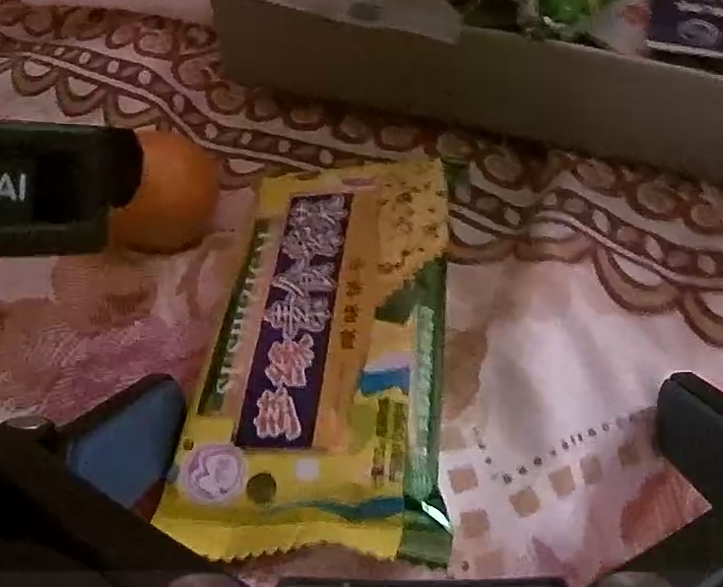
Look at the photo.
the grey tray at [610, 85] camera depth (inches): 7
nearer the camera, point [405, 146] or point [66, 371]: point [66, 371]
the small orange ball-shaped snack range from camera (inches): 7
